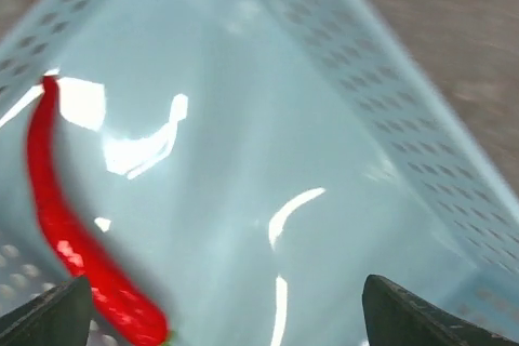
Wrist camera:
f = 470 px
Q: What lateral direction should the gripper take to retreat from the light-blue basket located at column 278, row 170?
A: left
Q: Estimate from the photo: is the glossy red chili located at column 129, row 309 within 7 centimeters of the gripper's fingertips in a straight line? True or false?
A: false
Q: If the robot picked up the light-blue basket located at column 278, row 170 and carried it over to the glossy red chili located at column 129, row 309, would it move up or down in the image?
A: down
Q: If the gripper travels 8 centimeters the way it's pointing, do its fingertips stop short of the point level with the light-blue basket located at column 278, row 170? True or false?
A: true
